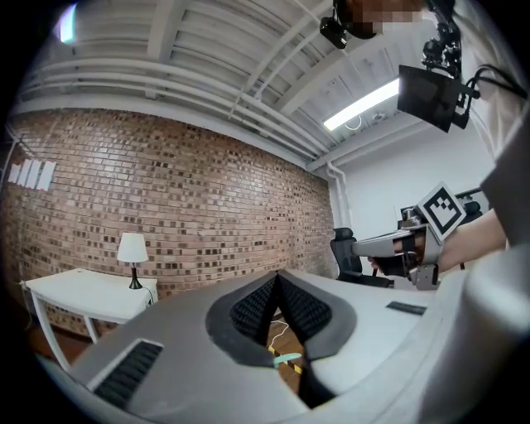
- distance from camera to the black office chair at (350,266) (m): 1.333
